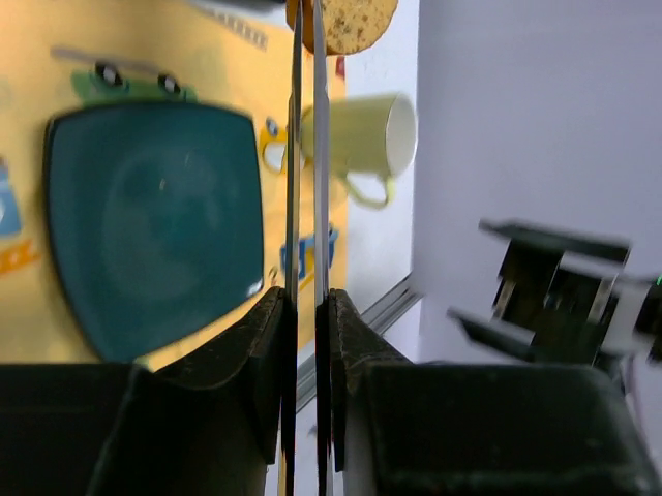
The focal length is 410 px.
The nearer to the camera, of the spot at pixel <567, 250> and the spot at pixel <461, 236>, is the spot at pixel <567, 250>.
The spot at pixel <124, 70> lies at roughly 28 cm from the camera.
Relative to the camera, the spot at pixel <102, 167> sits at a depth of 25 cm.
